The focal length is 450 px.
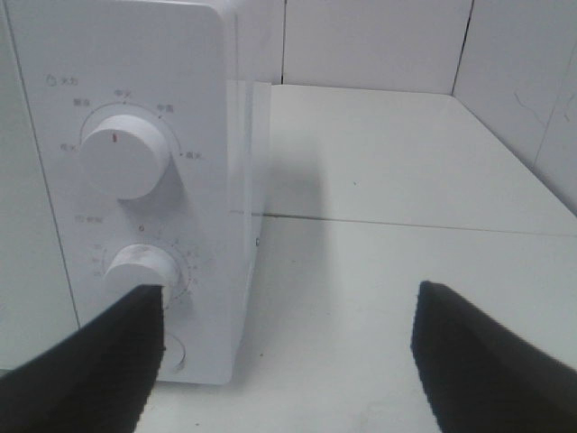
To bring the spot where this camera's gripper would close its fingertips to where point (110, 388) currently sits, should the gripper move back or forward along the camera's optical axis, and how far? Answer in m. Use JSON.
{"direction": "back", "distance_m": 0.034}

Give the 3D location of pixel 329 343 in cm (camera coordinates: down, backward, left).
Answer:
(11.6, -36.2, -3.3)

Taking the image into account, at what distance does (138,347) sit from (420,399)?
279mm

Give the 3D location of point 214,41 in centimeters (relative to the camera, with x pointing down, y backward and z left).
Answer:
(-6.9, -19.6, 3.2)

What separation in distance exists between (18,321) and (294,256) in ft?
0.823

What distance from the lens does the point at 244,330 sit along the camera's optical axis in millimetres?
367

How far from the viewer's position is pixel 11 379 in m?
0.074

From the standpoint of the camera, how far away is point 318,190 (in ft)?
1.923

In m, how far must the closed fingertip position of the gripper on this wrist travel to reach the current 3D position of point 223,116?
0.119

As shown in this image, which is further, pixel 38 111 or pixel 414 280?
pixel 414 280

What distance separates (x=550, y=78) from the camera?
66.0 cm

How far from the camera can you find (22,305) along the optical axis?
27.3cm

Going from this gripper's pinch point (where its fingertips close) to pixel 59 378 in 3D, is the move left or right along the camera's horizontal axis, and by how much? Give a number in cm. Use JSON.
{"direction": "left", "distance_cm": 3.7}

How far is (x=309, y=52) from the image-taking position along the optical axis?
3.208 feet

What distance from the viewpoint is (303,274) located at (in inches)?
17.18

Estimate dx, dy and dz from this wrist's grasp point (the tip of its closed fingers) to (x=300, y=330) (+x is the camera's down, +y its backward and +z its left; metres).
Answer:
(0.077, -0.251, -0.010)

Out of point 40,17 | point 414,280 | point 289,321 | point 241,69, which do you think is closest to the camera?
point 40,17

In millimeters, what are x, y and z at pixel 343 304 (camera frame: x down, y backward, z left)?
(95, -404, -50)

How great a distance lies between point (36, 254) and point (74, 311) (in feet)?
0.140

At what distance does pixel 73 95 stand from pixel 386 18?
860 mm

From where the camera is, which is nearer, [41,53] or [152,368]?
[152,368]

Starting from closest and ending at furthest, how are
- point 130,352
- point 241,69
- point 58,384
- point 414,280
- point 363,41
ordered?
1. point 58,384
2. point 130,352
3. point 241,69
4. point 414,280
5. point 363,41

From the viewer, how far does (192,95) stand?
0.680 feet

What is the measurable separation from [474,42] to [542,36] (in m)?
0.248

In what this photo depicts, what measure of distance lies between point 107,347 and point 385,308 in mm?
347

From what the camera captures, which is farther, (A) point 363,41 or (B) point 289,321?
(A) point 363,41

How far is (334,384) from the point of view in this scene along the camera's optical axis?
32.8 centimetres
